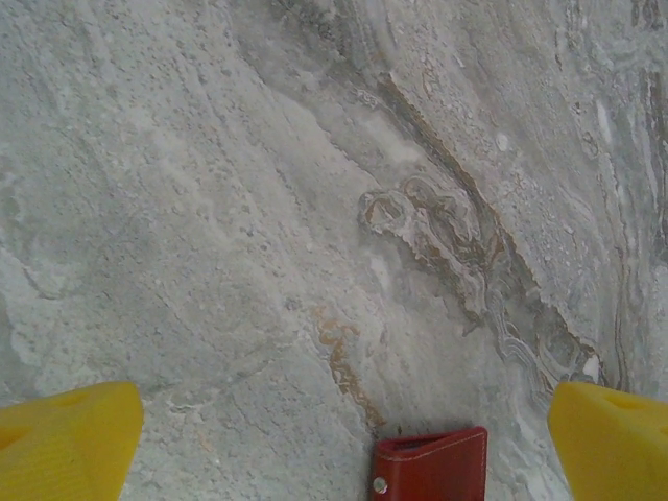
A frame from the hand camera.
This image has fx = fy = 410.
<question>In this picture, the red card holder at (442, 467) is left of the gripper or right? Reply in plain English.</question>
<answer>Relative to the end effector, the red card holder at (442, 467) falls on the right.</answer>
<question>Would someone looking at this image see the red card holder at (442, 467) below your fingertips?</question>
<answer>Yes.</answer>
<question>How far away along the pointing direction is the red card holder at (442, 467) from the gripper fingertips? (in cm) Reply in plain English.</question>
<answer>Moving straight along its axis, the tool tip reaches the level of the red card holder at (442, 467) after 7.0 cm.</answer>
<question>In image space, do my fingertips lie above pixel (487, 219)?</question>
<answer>No.</answer>
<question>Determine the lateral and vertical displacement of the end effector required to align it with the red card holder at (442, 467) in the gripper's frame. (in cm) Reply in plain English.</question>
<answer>Aligning the claw with the red card holder at (442, 467) in gripper coordinates takes 5.0 cm to the right and 11.6 cm down.</answer>
